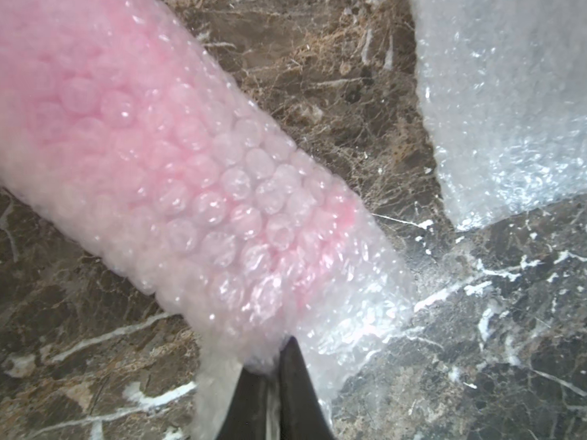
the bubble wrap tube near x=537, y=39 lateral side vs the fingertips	Right.
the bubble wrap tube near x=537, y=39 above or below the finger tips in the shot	Above.
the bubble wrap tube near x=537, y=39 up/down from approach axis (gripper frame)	Up by 9.7 cm.
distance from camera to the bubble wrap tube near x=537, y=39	17.4 cm.
